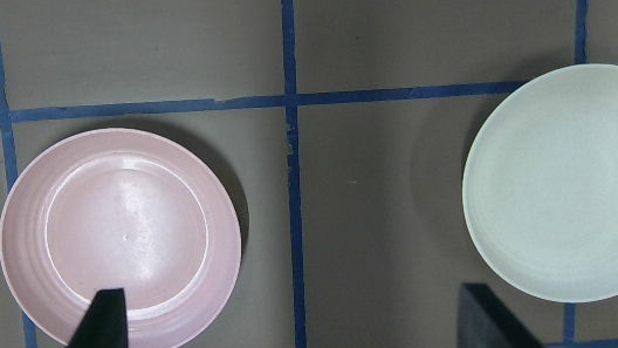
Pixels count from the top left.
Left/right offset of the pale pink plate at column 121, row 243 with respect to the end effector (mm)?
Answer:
125 millimetres left
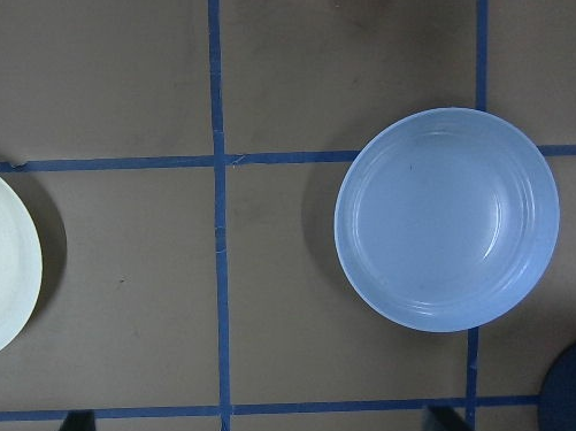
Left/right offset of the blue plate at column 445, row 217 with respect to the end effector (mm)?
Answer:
198 millimetres right
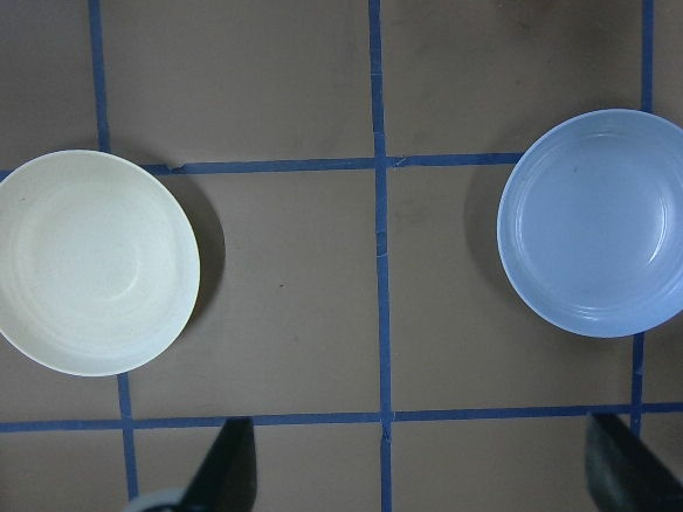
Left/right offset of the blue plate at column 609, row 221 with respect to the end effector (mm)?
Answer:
198 millimetres right
